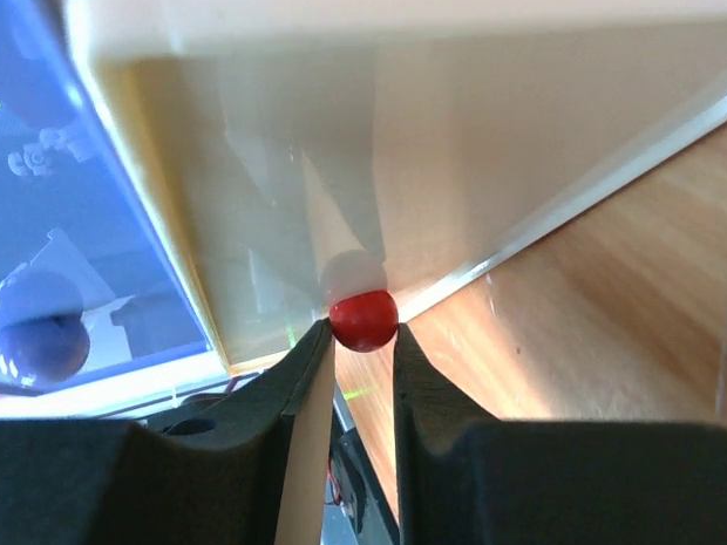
In this image, the depth of the spot at pixel (416, 242) is roughly 10 centimetres.
The camera sees the spot at pixel (678, 234) at a depth of 8 centimetres.
From where the picture was taken, the spot at pixel (348, 181) is about 7 centimetres away.
The camera sees the spot at pixel (611, 65) at a depth of 6 centimetres.
The spot at pixel (348, 181) and the spot at pixel (85, 218) are 5 centimetres apart.
Looking through the camera, the spot at pixel (195, 509) is about 4 centimetres away.
